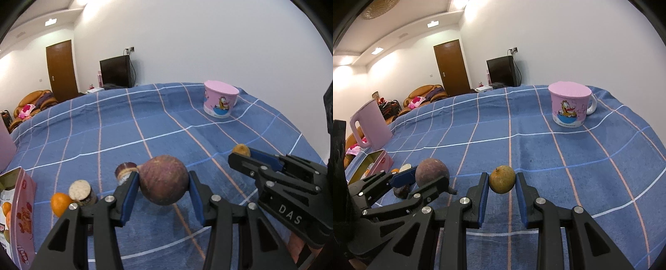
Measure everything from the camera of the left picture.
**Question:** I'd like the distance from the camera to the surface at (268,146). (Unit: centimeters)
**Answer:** Roughly 22.2 centimeters.

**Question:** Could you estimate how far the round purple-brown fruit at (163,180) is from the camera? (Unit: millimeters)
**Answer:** Maybe 96 millimeters.

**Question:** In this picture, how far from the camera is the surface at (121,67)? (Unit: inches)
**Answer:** It's 52.9 inches away.

